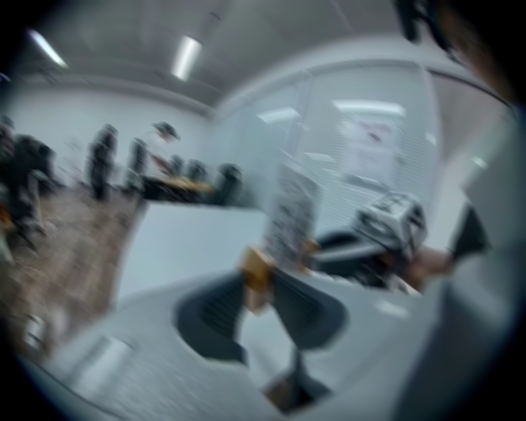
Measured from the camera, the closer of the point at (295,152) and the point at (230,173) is the point at (295,152).
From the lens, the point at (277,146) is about 1.2 m away.
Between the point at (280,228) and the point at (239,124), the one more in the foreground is the point at (280,228).
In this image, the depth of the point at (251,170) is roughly 1.5 m.
